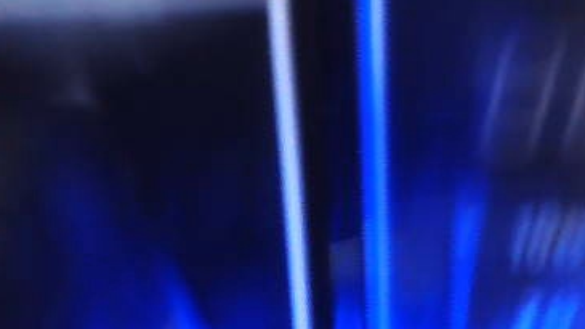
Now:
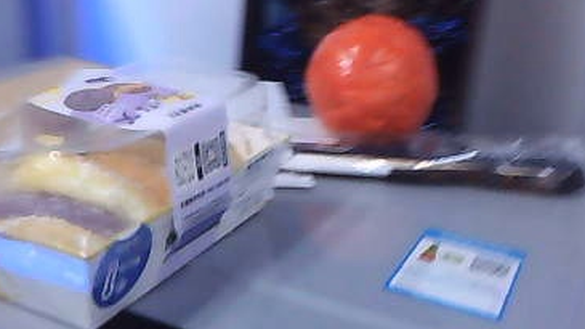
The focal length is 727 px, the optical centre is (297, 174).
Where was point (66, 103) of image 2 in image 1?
out of view
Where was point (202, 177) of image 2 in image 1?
out of view
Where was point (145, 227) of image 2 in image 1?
out of view
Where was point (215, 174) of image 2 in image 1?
out of view
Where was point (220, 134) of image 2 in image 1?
out of view
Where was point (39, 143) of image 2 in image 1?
out of view
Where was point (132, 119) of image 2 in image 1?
out of view
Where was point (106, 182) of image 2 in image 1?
out of view
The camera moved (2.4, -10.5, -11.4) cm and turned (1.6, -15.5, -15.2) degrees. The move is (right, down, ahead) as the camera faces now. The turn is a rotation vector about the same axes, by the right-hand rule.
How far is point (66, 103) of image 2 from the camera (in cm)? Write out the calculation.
In image 1: out of view, so can't triangulate
Depth ~ 26.8 cm
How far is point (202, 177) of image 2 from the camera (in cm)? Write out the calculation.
In image 1: out of view, so can't triangulate
Depth ~ 26.7 cm
